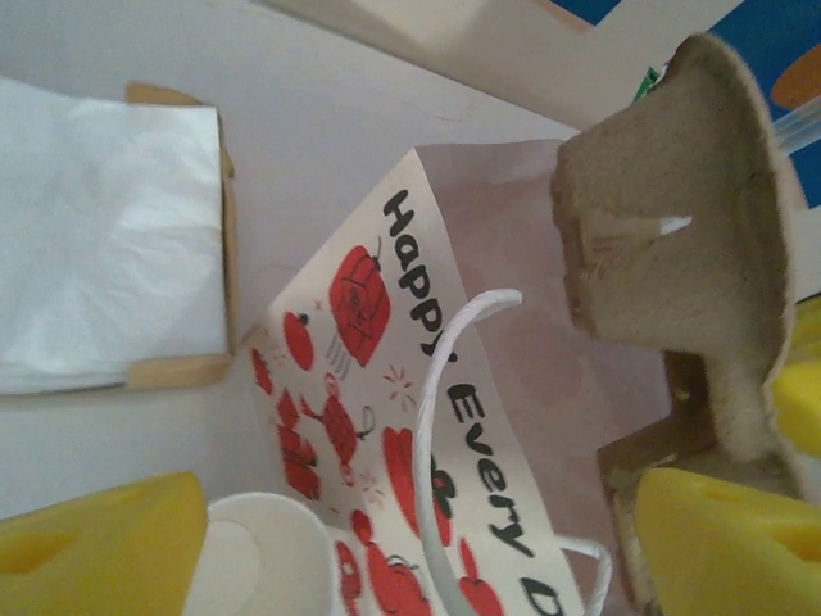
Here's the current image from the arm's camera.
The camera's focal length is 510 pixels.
Should you shift left or right to be lined up with the cup at (x=257, y=558)?
left
What's the along-axis gap between the gripper tips and the cup at (x=257, y=558)? Round it.
6 in
